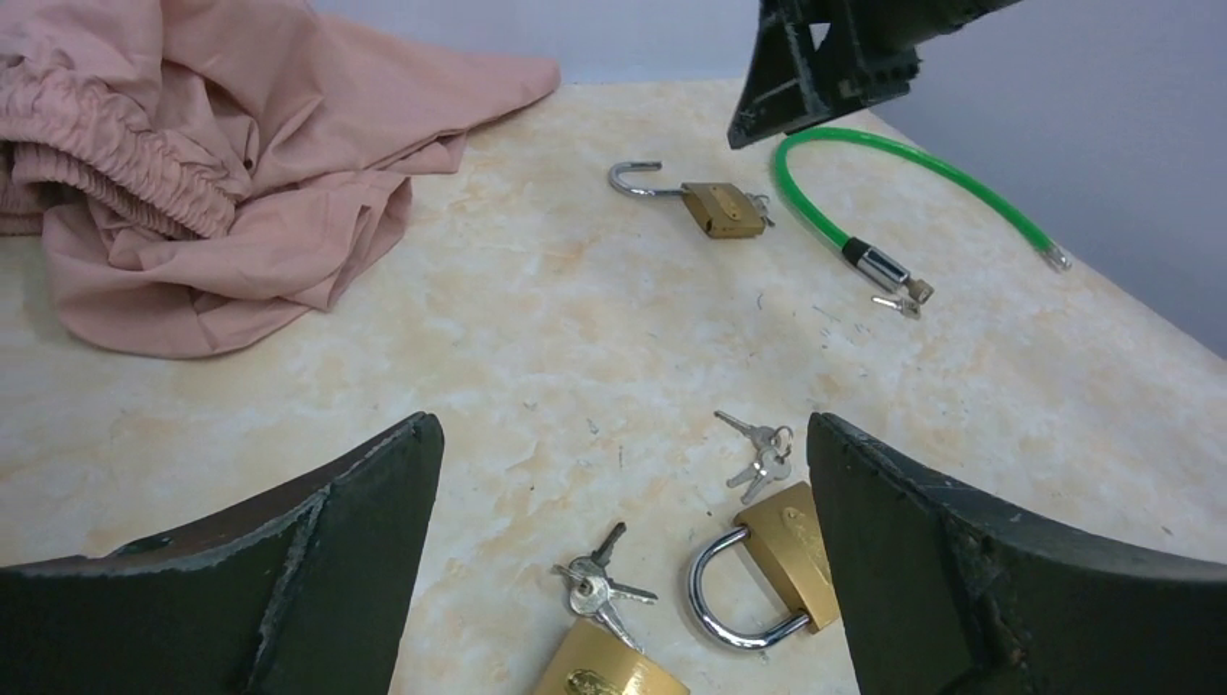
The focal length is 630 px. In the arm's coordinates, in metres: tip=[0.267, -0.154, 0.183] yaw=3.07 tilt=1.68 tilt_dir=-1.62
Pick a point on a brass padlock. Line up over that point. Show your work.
Brass padlock: pixel (777, 529)
Where the gripper would land: (546, 663)
Error right in the picture ~ 0.112 m
Error up in the picture ~ 0.073 m
Picture right, in the arm's axes = (cos(yaw), sin(yaw)) = (cos(3.07), sin(3.07)) = (-0.997, 0.072)
Picture up, in the arm's axes = (-sin(yaw), cos(yaw)) = (-0.072, -0.997)
Move = error right * picture right + error up * picture up = 0.112 * (-0.997, 0.072) + 0.073 * (-0.072, -0.997) = (-0.117, -0.065) m
New position = tip + move = (0.267, -0.154) + (-0.117, -0.065) = (0.150, -0.219) m
Length of the move = sqrt((-0.117)**2 + (-0.065)**2) = 0.134 m
Lined up before the move (within 0.02 m)? 0.134 >= 0.02, so no
